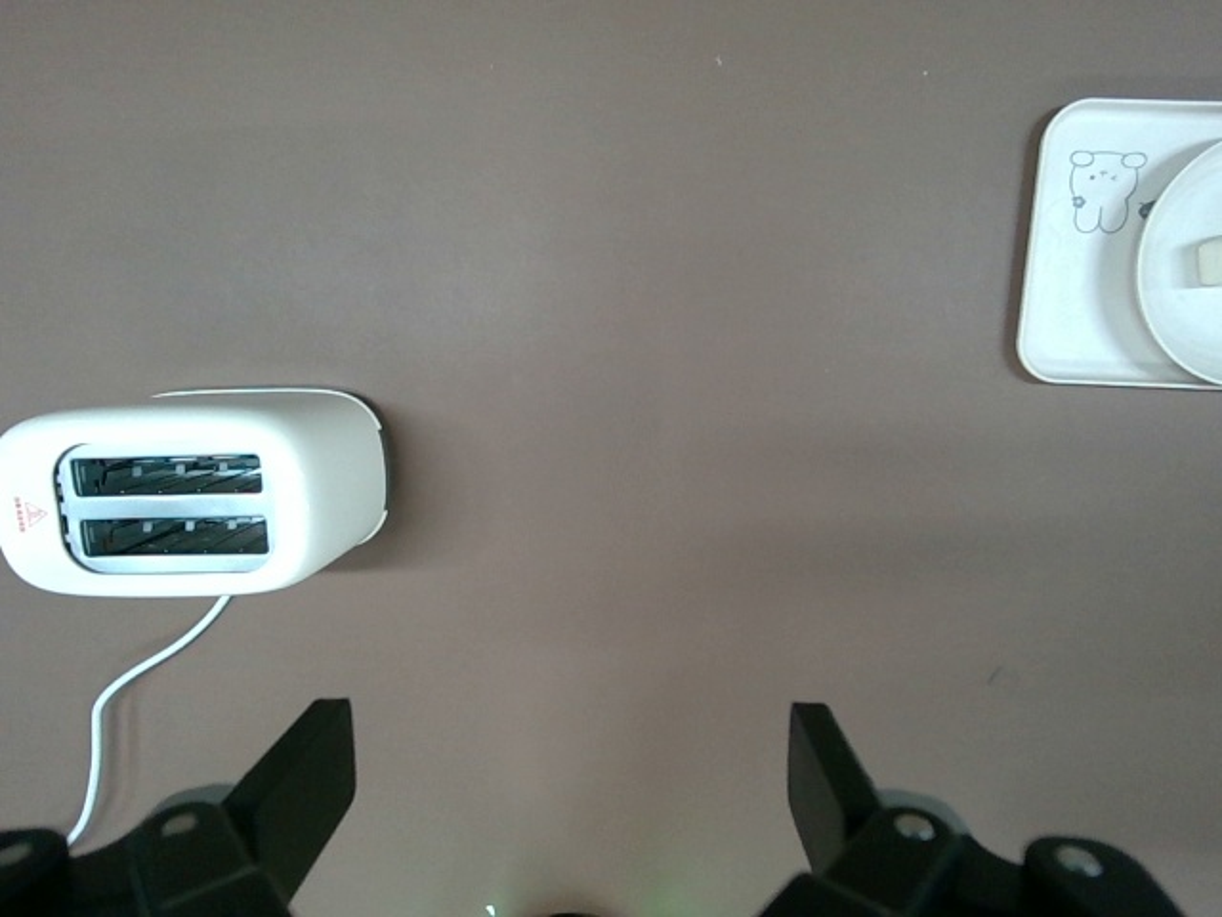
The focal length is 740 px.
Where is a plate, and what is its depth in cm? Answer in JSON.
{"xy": [1180, 306], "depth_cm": 60.2}
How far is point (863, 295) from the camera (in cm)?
61.1
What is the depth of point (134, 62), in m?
0.59
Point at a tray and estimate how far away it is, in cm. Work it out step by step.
Position in the image: (1110, 151)
Opposite edges: (1118, 384), (1120, 99)
Span in pixels = sqrt((1120 - 1118)**2 + (384 - 99)**2) = 285 px
True span ~ 22.4 cm
Distance = focal length * true span / span in pixels = 740 * 22.4 / 285 = 58.2 cm
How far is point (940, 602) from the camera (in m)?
0.65
